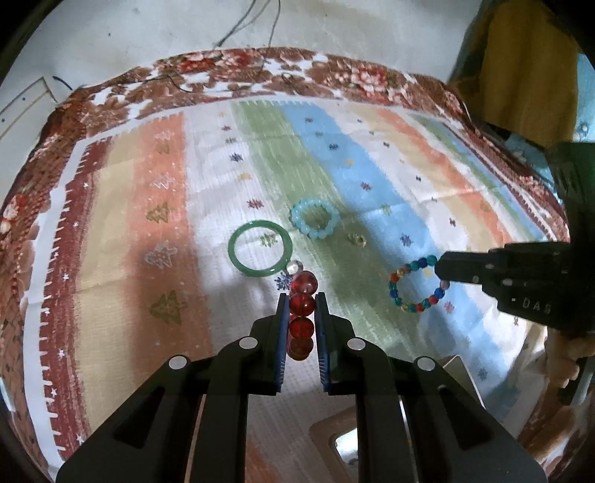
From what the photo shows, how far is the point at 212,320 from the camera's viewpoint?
208 mm

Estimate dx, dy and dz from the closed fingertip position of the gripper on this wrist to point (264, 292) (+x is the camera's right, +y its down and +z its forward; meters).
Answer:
(-0.038, 0.015, 0.106)

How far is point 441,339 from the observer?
23.3cm

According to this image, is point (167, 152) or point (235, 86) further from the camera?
point (235, 86)

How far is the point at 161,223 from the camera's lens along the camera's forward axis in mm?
258

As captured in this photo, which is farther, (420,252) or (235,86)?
(235,86)

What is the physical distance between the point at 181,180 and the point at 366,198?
0.954ft

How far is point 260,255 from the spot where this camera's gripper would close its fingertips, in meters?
0.140

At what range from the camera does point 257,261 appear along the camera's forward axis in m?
0.256

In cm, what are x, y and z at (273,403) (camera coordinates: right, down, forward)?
(-2.5, 14.4, 17.1)

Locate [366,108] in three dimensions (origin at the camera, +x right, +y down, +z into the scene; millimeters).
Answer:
(205, -430, 603)

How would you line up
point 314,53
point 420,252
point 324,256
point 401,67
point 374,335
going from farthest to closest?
point 401,67, point 314,53, point 420,252, point 324,256, point 374,335

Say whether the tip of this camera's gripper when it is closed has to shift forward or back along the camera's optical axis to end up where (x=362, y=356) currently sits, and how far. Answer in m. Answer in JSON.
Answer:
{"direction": "back", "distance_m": 0.060}

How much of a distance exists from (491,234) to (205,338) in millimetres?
556

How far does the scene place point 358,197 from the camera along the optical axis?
1.140ft

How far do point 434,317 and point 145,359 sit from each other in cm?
33.7

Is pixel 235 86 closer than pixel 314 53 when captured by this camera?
Yes

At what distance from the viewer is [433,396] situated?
4.9 cm

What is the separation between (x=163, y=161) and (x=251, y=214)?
0.669 ft

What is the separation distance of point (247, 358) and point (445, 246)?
366mm

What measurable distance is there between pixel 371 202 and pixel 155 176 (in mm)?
351

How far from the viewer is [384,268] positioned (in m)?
0.281

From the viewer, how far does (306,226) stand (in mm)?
297

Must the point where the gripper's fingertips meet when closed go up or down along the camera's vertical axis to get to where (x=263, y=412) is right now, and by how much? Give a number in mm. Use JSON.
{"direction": "down", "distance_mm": 116}

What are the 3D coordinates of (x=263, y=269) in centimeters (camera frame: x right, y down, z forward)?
(-4.2, 2.6, 25.2)

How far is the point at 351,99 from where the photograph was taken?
62.7 centimetres

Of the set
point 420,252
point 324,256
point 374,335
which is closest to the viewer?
point 374,335
